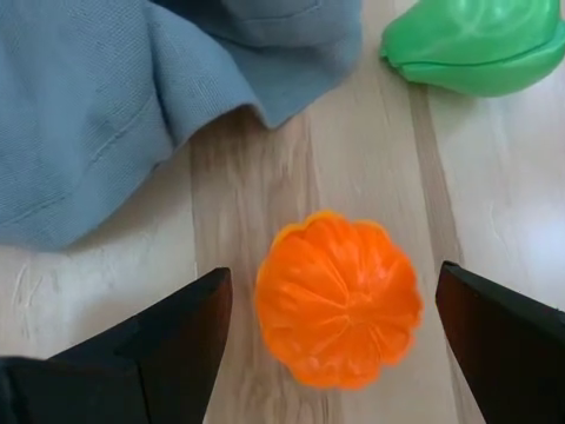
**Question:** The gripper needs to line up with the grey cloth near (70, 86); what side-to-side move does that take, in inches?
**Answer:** It's 2.6 in to the left.

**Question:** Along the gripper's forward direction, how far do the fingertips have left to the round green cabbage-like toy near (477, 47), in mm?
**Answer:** About 43 mm along the axis.

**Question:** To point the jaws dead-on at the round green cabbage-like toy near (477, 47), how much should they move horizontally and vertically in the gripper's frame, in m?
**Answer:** Move 0.051 m to the right and 0.065 m up.

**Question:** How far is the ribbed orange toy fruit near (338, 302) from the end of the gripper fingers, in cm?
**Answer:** 0.7 cm away.

